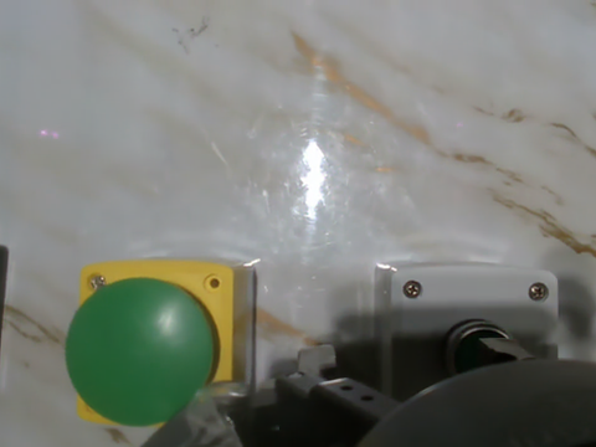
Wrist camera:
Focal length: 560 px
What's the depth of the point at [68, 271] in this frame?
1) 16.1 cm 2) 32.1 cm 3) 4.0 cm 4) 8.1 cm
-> 2) 32.1 cm
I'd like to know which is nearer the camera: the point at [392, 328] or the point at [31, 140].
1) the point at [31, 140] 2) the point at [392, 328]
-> 2) the point at [392, 328]
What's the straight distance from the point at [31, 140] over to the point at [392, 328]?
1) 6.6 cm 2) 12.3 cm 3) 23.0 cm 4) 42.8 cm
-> 3) 23.0 cm
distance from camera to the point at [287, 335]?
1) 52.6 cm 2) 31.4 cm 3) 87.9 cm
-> 2) 31.4 cm
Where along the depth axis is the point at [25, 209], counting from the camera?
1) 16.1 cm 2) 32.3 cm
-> 2) 32.3 cm
